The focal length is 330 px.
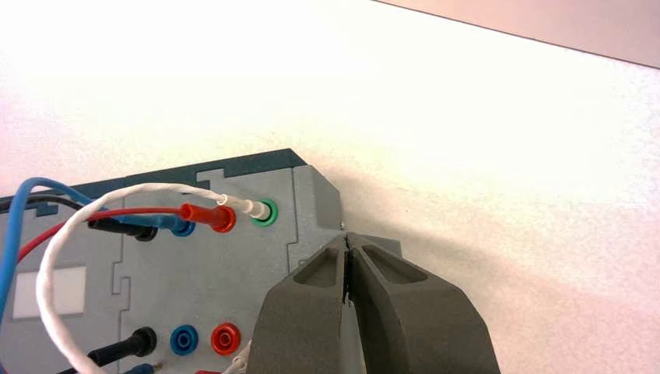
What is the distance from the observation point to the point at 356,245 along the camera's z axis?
0.121 metres

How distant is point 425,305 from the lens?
3.01 inches

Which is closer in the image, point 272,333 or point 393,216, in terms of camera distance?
point 272,333

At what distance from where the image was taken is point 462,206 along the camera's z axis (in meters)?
0.227

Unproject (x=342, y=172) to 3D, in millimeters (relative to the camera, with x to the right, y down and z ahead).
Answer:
(11, -9, 250)

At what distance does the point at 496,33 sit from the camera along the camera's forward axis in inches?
9.57

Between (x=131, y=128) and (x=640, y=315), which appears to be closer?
(x=640, y=315)

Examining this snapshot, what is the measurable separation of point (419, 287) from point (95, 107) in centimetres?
35.6

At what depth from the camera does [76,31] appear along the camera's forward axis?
0.344 meters

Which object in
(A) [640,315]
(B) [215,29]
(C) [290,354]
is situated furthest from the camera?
(B) [215,29]

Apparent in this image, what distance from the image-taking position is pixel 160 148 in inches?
11.51

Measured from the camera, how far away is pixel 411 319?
2.84 inches

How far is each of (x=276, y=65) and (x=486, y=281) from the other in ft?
0.757

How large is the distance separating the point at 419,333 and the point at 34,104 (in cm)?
43.4

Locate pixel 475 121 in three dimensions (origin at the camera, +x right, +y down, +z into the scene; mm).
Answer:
(105, -45, 235)

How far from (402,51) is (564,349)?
0.751 ft

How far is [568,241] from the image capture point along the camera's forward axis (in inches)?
8.20
